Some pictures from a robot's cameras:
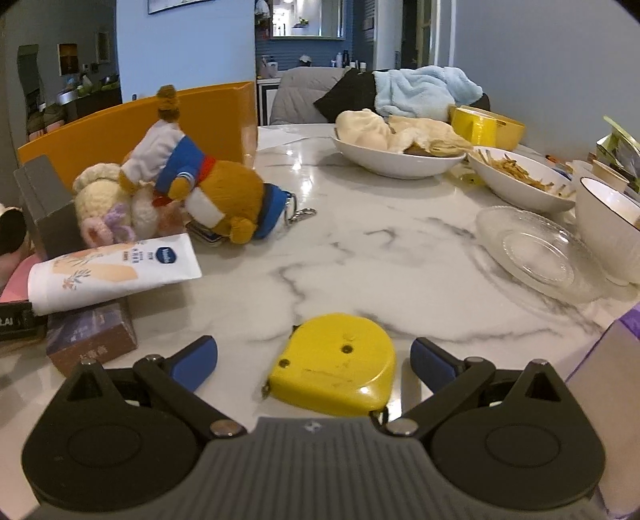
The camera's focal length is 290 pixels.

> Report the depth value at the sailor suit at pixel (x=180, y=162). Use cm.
17.9 centimeters.
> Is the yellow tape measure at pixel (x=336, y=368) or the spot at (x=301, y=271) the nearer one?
The yellow tape measure at pixel (x=336, y=368).
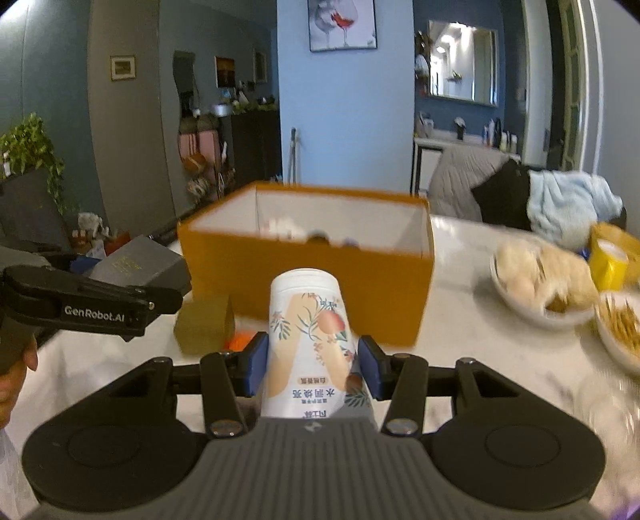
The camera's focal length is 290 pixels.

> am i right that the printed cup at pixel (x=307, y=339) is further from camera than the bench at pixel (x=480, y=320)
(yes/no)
No.
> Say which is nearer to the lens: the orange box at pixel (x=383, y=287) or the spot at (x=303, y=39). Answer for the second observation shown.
The orange box at pixel (x=383, y=287).
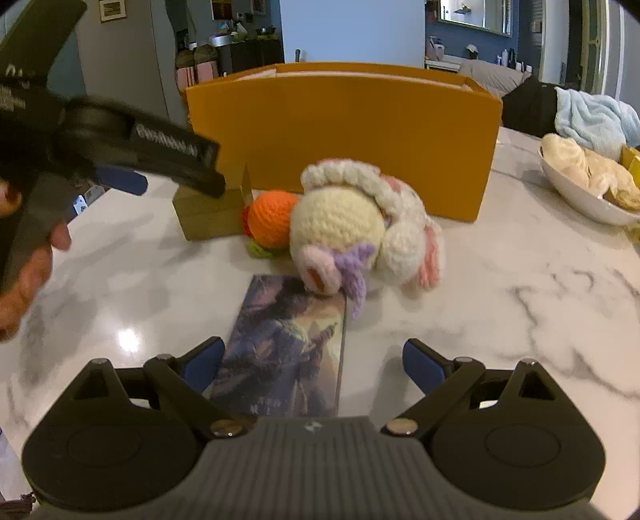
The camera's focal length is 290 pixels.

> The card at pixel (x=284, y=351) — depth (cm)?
13.9 centimeters.
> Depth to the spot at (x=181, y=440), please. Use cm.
5.1 centimeters.
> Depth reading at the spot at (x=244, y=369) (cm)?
13.3 centimeters.
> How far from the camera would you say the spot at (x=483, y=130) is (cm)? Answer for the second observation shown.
193.9 centimeters.
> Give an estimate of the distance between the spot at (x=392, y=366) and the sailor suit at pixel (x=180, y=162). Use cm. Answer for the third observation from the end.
17.8 centimeters.
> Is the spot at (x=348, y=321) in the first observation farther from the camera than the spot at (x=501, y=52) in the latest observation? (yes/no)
No.
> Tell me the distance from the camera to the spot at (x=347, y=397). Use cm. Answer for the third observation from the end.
11.5 centimeters.
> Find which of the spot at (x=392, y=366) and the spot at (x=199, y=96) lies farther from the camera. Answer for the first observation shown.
The spot at (x=199, y=96).
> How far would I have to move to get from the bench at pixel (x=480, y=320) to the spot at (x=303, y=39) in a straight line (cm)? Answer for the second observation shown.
204.4 centimeters.
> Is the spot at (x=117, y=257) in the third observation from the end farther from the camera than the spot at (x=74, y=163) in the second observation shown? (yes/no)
No.
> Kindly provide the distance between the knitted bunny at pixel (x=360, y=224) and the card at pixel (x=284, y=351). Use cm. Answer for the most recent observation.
7.1 centimeters.
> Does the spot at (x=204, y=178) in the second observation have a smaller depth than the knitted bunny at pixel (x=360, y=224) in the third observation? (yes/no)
No.
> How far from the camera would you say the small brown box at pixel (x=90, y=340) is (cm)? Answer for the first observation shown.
12.4 centimeters.
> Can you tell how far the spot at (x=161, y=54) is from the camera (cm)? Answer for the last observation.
185.7 centimeters.
